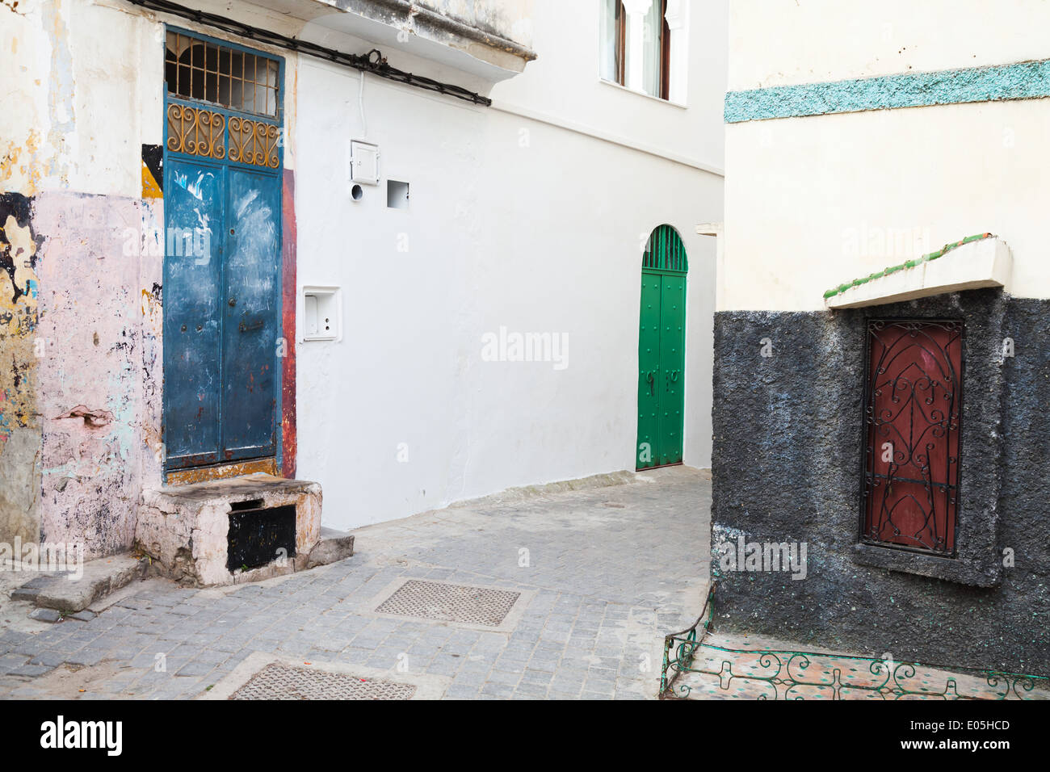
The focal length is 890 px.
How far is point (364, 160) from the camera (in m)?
7.734
